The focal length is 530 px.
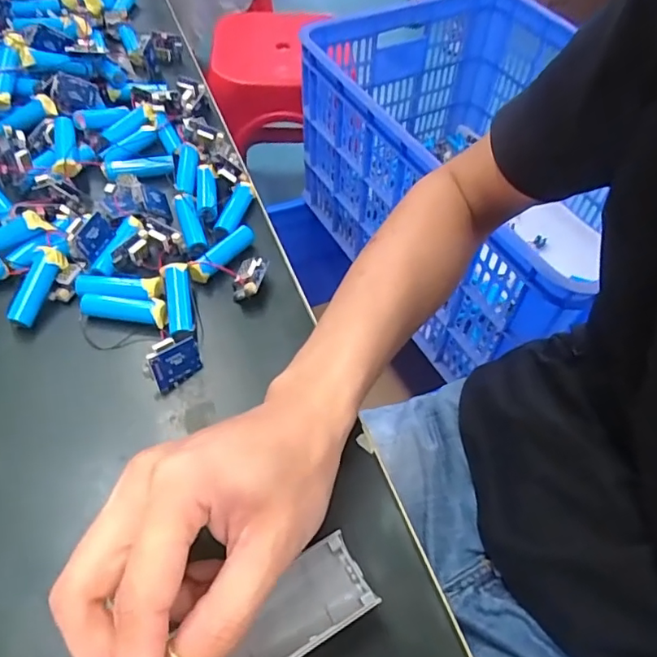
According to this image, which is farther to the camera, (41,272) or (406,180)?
(406,180)

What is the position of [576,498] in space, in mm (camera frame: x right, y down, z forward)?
(177, 122, 378)

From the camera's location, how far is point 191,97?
44.3 centimetres

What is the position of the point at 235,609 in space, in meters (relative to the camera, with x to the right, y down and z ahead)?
(-0.032, 0.097, 0.185)

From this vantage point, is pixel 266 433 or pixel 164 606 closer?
pixel 164 606

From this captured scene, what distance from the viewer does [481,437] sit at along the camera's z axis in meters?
0.425

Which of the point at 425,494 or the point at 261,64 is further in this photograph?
the point at 261,64

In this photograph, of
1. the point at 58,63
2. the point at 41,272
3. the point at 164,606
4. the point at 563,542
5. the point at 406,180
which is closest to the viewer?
the point at 164,606

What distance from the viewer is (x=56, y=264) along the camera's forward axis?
33.5 centimetres

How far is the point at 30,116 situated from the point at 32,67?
4.0 centimetres

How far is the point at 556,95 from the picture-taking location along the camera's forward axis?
303 mm

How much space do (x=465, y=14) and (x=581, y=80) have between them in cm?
73.2

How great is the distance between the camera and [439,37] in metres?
0.902

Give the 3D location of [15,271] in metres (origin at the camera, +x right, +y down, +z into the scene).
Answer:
(-0.199, -0.036, 0.343)

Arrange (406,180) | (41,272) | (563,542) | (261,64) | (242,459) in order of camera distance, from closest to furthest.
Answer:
(242,459) < (41,272) < (563,542) < (406,180) < (261,64)

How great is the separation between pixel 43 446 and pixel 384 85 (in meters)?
0.816

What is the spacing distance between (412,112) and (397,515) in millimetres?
872

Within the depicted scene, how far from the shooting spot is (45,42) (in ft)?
1.437

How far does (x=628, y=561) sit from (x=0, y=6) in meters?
0.664

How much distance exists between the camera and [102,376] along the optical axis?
316 millimetres

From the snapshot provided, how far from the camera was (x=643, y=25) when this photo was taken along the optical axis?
242mm

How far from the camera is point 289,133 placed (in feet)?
4.517

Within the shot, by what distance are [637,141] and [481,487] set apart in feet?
0.878
